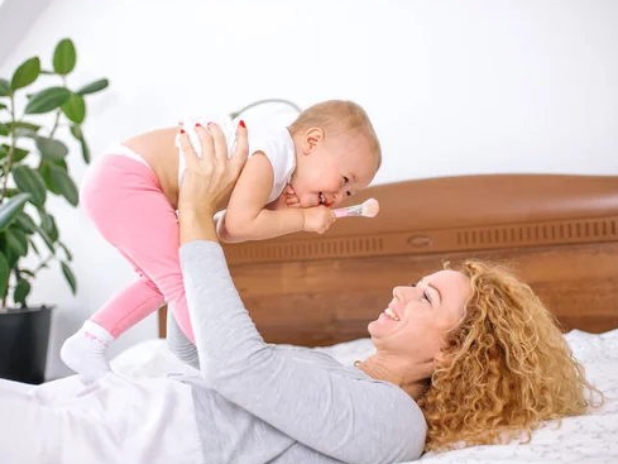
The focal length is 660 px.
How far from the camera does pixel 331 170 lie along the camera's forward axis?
1333 mm

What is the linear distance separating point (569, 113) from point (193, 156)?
1462 millimetres

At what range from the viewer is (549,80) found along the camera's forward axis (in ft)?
7.04

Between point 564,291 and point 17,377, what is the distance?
6.42 feet

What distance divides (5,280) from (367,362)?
147 centimetres

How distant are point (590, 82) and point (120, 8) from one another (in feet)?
6.63

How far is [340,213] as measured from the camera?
1.32 metres

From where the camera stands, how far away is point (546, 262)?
6.54ft

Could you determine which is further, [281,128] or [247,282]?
[247,282]

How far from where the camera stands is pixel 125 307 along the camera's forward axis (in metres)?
1.32

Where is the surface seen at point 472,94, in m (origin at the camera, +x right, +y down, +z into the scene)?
(0.56, -0.47, 2.26)

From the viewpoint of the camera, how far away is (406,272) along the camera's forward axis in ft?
7.12

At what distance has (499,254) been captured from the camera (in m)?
2.06

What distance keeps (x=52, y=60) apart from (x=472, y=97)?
180cm

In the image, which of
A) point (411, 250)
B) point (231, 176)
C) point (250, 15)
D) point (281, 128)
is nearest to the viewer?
point (231, 176)

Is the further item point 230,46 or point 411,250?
point 230,46

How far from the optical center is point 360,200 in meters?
2.29

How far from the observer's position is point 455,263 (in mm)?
2100

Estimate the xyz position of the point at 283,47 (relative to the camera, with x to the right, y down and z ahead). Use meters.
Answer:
(-0.10, -0.73, 2.60)

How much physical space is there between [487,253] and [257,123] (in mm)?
1035

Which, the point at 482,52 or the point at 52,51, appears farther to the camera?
the point at 52,51

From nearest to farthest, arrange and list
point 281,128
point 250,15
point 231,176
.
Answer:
point 231,176, point 281,128, point 250,15

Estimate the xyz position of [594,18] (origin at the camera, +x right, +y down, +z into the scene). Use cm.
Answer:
(91, -68, 209)
